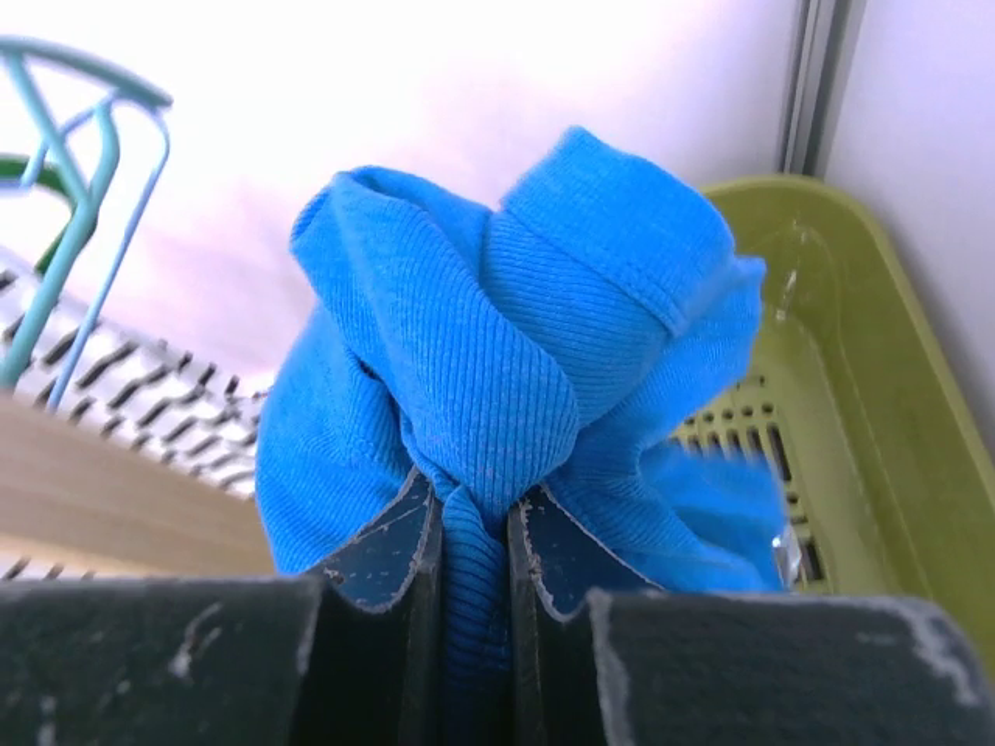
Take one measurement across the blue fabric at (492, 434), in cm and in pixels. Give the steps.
Actual size ≈ 12.0 cm
Edges: (257, 478), (719, 392)
Apparent size = √((719 − 257)² + (478 − 392)²) = 470 px
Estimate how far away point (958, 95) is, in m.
0.296
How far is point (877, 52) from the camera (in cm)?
35.8
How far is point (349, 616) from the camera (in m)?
0.033
